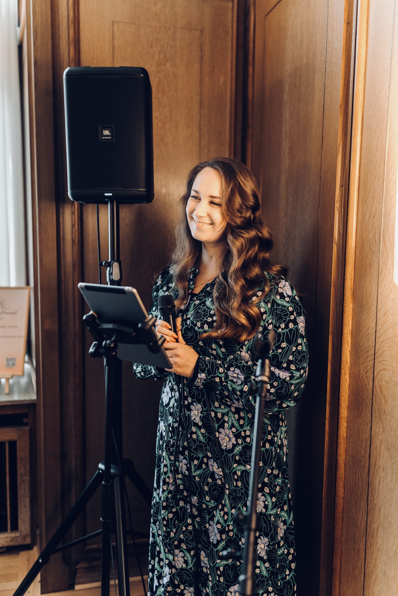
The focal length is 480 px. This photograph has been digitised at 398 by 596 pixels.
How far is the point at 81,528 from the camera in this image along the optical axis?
2.09 metres

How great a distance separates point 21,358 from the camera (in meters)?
2.37

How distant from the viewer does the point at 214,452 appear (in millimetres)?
1473

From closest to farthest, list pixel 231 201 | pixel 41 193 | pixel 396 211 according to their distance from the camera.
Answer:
pixel 396 211 < pixel 231 201 < pixel 41 193

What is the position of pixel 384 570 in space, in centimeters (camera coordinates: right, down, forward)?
(50, 73, 129)

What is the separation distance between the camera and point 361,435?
4.58 ft

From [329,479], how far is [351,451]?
0.44 ft

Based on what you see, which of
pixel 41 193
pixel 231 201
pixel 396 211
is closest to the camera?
pixel 396 211

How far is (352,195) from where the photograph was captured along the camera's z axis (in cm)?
140

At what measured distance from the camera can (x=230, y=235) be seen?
1.52 meters

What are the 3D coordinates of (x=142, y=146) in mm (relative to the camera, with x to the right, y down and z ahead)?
(-194, -523, 1664)

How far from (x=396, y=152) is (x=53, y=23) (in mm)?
1474

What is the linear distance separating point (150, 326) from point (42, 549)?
1.48m

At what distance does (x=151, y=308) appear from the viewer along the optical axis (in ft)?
6.11

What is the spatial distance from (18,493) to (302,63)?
216 cm

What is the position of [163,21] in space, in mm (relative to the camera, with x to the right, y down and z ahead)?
(-150, -1159, 2020)

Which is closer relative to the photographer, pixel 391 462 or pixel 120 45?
pixel 391 462

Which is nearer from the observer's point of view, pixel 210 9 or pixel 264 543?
pixel 264 543

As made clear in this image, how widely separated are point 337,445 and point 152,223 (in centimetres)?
119

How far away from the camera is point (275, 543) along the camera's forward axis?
1461mm

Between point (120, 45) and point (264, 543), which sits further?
point (120, 45)

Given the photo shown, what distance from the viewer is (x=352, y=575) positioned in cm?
144

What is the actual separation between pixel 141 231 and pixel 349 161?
0.99 m
